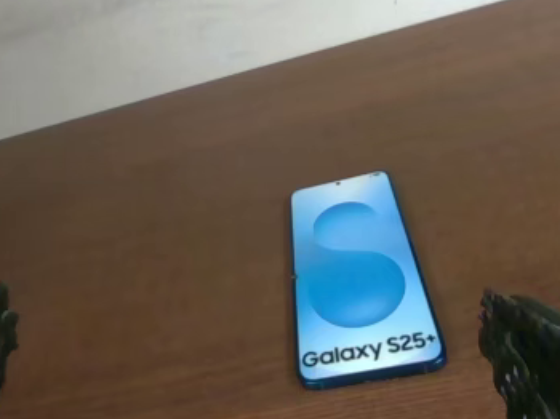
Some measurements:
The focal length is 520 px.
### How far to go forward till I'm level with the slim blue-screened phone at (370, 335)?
Looks like 12.8 cm.

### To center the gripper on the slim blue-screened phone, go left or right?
Right!

